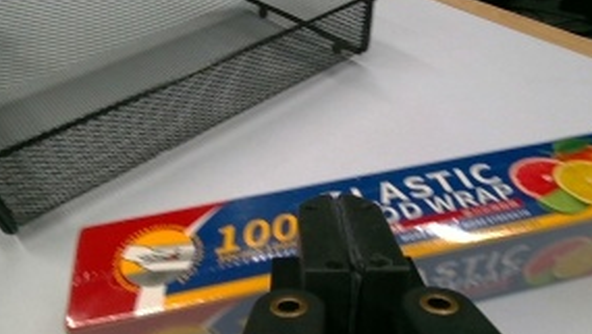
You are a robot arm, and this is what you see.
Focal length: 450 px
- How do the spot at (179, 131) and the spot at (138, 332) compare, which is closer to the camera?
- The spot at (138, 332)
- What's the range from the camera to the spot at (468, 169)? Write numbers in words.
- Twenty-two centimetres
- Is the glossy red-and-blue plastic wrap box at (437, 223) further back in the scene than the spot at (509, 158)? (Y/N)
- N
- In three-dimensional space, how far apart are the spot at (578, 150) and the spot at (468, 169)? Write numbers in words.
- Six centimetres
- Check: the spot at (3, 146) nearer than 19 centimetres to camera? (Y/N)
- N
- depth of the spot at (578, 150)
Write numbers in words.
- Twenty-three centimetres
